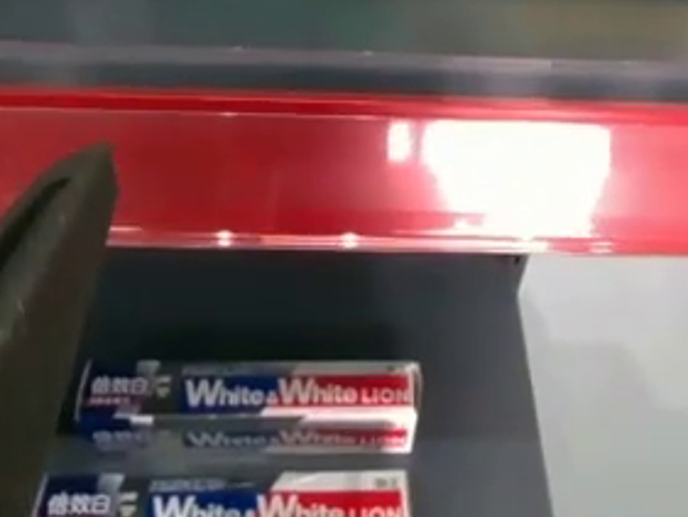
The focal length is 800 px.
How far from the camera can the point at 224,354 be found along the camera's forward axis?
60.8 centimetres

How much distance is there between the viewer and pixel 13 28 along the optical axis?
205mm

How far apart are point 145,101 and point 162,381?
15.02 inches

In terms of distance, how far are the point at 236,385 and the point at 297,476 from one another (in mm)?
74

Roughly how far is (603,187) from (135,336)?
463 mm

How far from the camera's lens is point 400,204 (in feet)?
0.701

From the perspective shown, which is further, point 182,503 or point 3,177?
point 182,503

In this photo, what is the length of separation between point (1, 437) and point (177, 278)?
1.844 ft

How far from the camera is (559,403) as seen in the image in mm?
1157

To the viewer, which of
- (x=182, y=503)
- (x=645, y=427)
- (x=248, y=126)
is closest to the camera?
(x=248, y=126)

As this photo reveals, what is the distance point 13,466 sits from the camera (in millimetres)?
92

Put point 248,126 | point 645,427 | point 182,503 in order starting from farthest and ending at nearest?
point 645,427 → point 182,503 → point 248,126

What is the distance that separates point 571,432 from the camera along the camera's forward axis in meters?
1.136

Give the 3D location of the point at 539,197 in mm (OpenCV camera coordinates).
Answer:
(53, -17, 214)

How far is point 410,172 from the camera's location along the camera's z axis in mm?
210

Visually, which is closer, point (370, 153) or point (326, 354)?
point (370, 153)

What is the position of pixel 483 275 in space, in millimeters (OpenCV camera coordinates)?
(116, 13, 662)

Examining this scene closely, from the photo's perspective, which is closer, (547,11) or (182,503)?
(547,11)

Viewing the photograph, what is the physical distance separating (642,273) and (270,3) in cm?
118.2

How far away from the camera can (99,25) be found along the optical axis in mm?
207

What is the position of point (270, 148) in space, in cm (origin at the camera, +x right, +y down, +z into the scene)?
(-1.8, -2.9, 20.6)

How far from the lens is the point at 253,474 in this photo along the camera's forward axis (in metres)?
0.527

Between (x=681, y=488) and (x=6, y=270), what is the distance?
115.5cm
